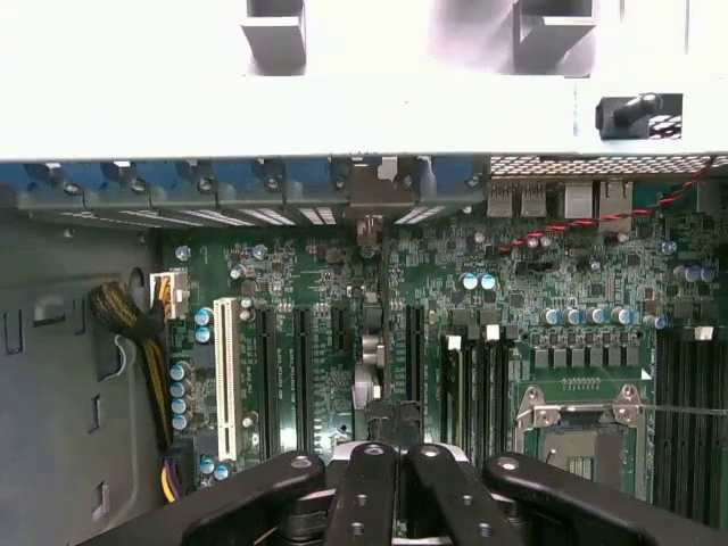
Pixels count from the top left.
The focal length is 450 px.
At what distance from the camera does the spot at (66, 466) appear in centimetres? Digits only. -> 16.7
closer to camera: the empty socket at (581, 415) or the spot at (131, 463)? -> spot at (131, 463)
Estimate the distance between the camera and the spot at (41, 473). [centimetres] Digits only. -> 15.4
